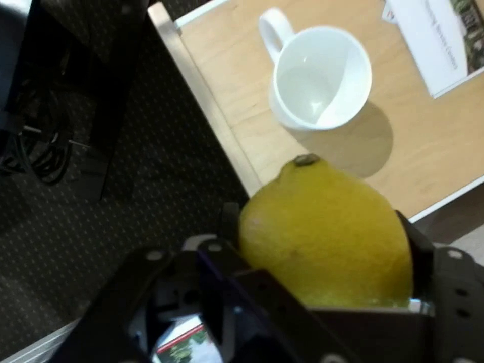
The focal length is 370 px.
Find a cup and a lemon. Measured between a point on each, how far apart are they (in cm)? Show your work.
Cup: at (321, 76), depth ≈ 42.4 cm
Lemon: at (327, 221), depth ≈ 12.8 cm
Offset in the image plane ≈ 14.8 cm
Depth offset = 42.4 − 12.8 = 29.6 cm
Total distance = √(offset in the image plane² + depth offset²) = √(14.8² + 29.6²) = 33.1 cm
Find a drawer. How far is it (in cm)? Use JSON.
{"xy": [466, 143], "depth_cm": 45.2}
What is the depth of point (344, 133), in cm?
44.7
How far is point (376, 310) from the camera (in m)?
0.097
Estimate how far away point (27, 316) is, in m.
1.156
